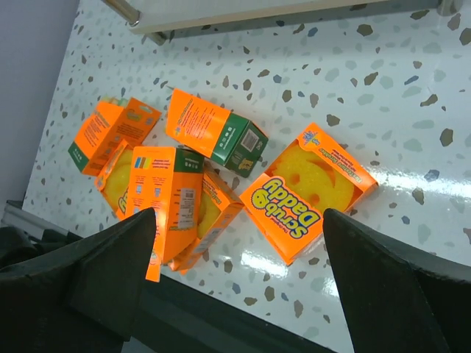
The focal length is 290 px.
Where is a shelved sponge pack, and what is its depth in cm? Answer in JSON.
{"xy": [226, 137], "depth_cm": 36.2}
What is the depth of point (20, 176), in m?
0.717
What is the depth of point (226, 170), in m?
0.441
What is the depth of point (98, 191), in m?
0.569
